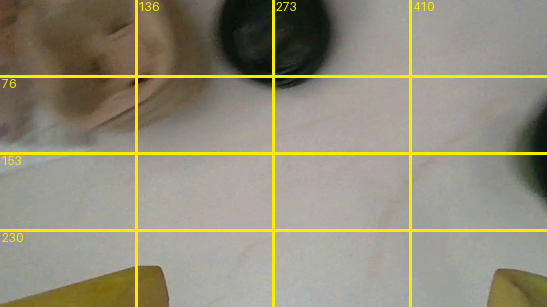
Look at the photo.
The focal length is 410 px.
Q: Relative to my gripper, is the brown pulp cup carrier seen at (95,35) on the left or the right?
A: From what I can see, left.
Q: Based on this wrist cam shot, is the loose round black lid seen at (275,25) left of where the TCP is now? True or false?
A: true
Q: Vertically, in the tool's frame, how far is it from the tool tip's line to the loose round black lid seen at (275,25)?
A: I'd say 0.007 meters up.
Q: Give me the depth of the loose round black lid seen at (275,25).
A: It's about 0.324 meters away.
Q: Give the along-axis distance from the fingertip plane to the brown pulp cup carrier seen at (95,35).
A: 0.245 meters forward.
